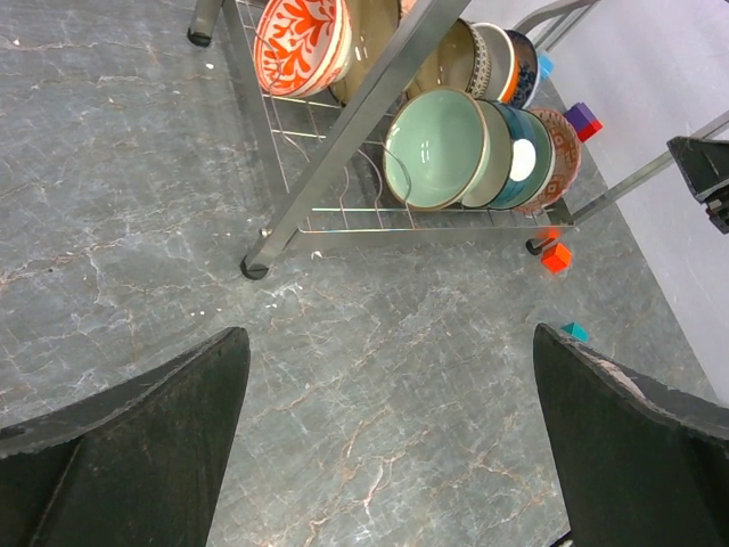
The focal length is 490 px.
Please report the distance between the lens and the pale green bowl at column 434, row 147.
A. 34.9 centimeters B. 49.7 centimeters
B
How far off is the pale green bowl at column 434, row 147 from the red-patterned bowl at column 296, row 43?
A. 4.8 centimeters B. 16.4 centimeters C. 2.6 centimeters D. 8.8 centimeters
B
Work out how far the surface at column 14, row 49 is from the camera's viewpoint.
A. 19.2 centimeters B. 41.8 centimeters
B
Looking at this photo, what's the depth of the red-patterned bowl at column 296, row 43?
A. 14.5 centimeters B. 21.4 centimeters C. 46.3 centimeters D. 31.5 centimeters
C
